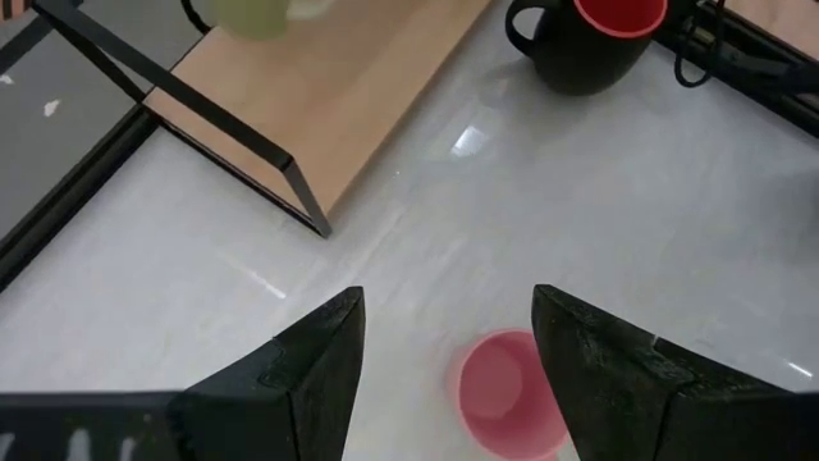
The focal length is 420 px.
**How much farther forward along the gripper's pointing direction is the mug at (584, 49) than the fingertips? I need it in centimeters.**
That'd be 31.1 cm.

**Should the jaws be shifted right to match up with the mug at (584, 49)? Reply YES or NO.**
YES

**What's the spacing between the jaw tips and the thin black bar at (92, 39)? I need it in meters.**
I'd put it at 0.262 m.

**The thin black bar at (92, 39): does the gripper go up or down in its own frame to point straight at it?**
Move the gripper up.

